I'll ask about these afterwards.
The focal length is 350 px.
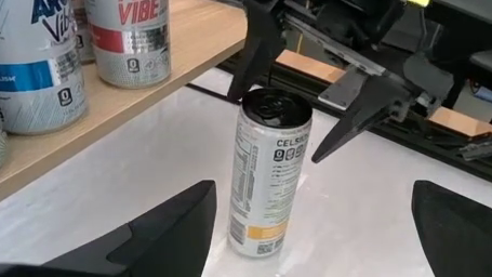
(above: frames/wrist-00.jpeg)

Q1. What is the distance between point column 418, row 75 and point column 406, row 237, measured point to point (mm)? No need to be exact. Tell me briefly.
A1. My estimate is 227 mm.

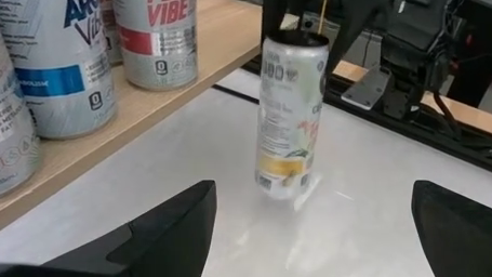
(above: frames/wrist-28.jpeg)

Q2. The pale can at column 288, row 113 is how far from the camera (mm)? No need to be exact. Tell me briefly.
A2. The depth is 296 mm.

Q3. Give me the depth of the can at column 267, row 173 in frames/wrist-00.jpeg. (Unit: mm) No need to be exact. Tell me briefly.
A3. 270 mm, roughly.

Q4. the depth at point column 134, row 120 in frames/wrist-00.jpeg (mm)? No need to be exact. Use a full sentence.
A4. The camera is 504 mm from point column 134, row 120 in frames/wrist-00.jpeg.

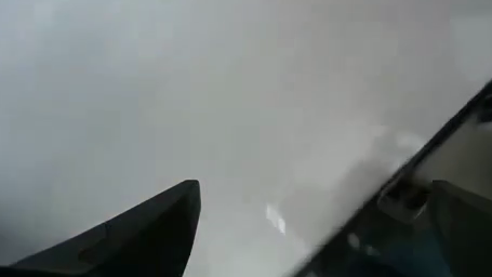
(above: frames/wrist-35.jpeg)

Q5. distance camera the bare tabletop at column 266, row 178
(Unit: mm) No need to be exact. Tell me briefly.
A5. About 288 mm from the camera.

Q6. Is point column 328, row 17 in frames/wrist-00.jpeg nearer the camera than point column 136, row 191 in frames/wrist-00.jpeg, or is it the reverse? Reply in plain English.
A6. Point column 328, row 17 in frames/wrist-00.jpeg, by the look of it.

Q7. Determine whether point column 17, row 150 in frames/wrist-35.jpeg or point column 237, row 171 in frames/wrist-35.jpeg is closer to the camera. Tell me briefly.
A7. Point column 17, row 150 in frames/wrist-35.jpeg is nearer the lens.

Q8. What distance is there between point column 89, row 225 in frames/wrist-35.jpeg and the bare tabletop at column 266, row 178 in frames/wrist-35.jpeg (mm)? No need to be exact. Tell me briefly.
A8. It's about 131 mm.

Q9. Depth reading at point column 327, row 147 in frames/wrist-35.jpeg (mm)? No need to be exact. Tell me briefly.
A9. About 308 mm from the camera.

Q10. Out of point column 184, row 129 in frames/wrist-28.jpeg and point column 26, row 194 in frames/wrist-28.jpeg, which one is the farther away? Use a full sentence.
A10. Point column 184, row 129 in frames/wrist-28.jpeg is the more distant one.

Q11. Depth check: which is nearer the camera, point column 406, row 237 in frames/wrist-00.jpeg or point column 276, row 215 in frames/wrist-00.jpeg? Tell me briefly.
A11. The closer one is point column 276, row 215 in frames/wrist-00.jpeg.

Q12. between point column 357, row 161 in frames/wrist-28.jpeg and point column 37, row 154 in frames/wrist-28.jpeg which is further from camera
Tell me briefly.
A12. Point column 357, row 161 in frames/wrist-28.jpeg, by depth.

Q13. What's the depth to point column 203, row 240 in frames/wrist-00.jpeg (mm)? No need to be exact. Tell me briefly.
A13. About 97 mm.

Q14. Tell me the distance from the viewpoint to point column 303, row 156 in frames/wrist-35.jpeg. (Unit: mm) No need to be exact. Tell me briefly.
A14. 299 mm.

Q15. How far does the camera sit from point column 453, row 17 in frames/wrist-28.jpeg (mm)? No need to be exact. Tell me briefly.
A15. About 421 mm.

